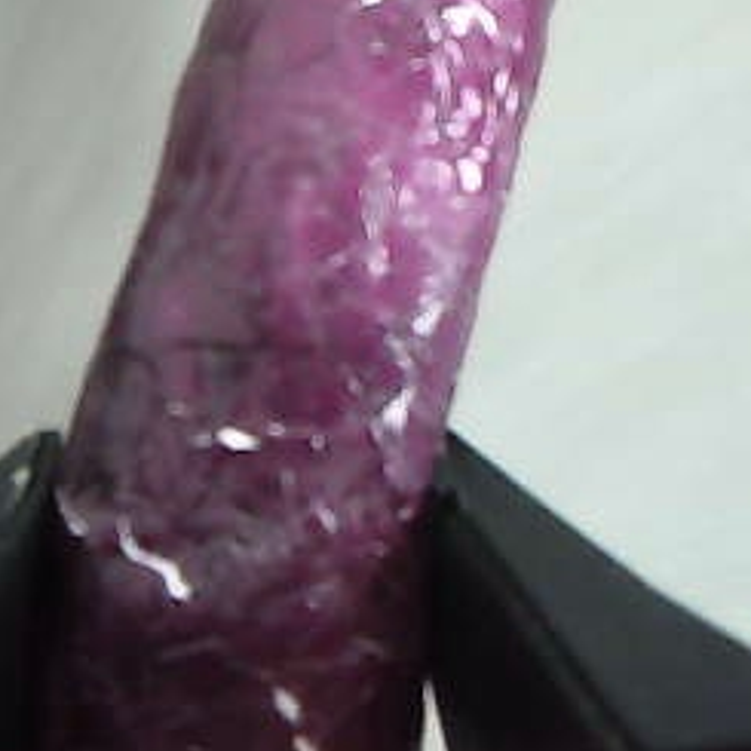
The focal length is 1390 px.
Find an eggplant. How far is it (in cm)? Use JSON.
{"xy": [347, 252], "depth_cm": 10.4}
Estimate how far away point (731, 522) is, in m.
0.208
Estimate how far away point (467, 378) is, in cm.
20.5
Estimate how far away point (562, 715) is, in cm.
8.7
